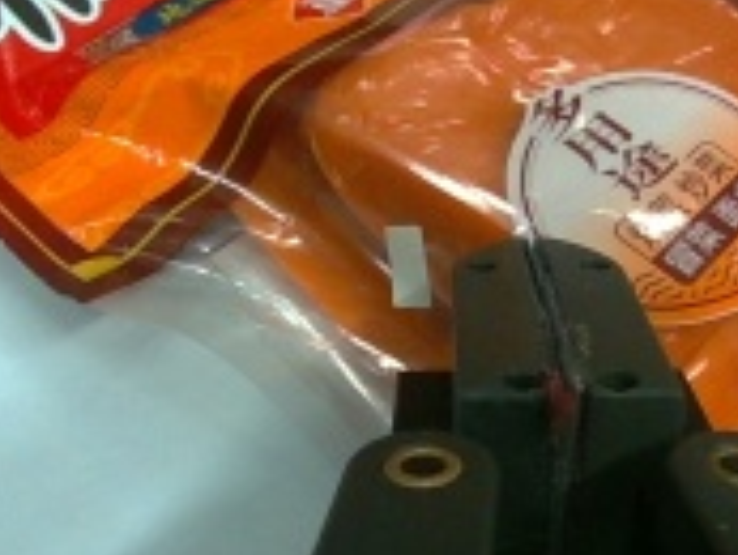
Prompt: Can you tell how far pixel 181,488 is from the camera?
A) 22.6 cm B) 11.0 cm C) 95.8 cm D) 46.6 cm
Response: B) 11.0 cm

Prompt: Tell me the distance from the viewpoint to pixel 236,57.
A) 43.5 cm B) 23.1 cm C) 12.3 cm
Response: C) 12.3 cm

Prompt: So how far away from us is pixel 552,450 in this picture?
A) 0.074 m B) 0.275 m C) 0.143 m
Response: A) 0.074 m

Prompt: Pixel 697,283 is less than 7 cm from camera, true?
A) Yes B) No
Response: B) No

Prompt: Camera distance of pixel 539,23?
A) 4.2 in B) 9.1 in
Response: A) 4.2 in

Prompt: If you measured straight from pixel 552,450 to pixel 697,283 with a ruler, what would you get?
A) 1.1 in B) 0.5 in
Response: A) 1.1 in

